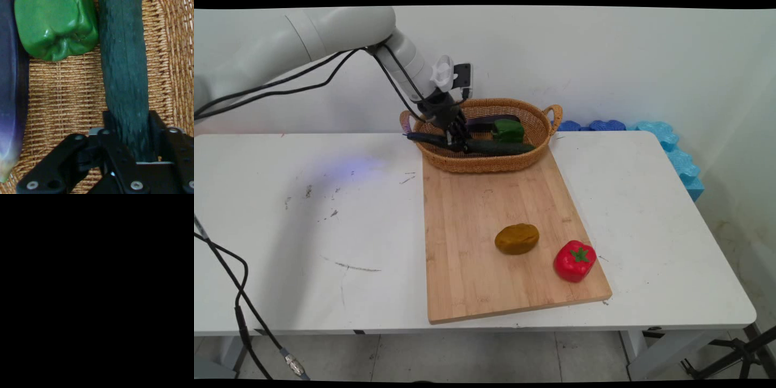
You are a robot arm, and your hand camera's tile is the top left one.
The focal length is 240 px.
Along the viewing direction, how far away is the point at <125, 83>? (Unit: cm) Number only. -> 17.8
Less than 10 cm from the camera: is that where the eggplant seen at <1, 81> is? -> No
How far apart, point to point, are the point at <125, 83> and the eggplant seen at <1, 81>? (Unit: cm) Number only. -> 12.4
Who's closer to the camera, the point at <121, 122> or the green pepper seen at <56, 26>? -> point at <121, 122>
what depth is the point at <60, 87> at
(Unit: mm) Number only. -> 254
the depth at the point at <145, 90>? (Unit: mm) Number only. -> 181
